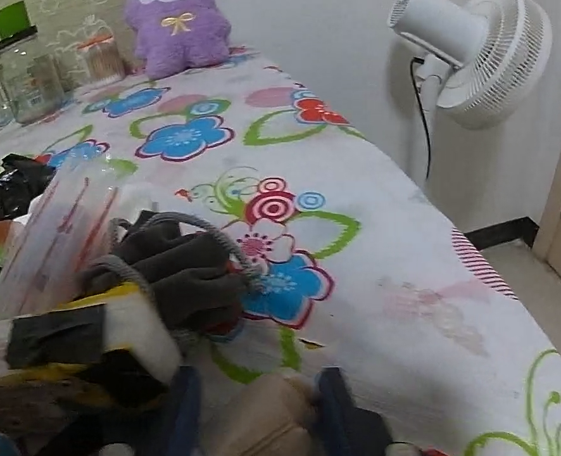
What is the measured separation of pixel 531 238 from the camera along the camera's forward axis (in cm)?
116.7

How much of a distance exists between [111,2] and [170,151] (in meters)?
0.462

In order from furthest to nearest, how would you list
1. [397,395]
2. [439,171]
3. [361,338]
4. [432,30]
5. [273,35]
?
[439,171] > [273,35] > [432,30] > [361,338] > [397,395]

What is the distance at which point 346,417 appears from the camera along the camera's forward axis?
8.9cm

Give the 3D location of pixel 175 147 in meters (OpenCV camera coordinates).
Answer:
(-0.081, -0.065, 0.296)

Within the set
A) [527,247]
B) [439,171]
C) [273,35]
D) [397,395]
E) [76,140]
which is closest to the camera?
[397,395]

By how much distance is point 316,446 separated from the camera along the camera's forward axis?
0.355 feet

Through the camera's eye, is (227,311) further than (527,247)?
No

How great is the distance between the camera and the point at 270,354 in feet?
0.454

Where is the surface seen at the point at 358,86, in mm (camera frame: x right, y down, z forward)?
(161, -295, 760)

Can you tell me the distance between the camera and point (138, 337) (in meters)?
0.092

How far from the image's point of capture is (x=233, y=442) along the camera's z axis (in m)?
0.090

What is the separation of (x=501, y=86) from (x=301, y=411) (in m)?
0.584

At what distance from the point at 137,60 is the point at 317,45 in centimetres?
33.2

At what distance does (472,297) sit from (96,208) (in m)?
0.169

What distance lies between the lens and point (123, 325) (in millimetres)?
92

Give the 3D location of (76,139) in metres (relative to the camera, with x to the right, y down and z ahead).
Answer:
(-0.210, -0.099, 0.364)

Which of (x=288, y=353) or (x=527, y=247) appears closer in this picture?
(x=288, y=353)

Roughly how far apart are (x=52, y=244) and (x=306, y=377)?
0.383 feet

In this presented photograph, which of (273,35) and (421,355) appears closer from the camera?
(421,355)

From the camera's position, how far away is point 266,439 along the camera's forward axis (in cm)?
9.1

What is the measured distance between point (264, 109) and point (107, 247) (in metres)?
0.221

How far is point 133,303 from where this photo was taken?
0.098 metres
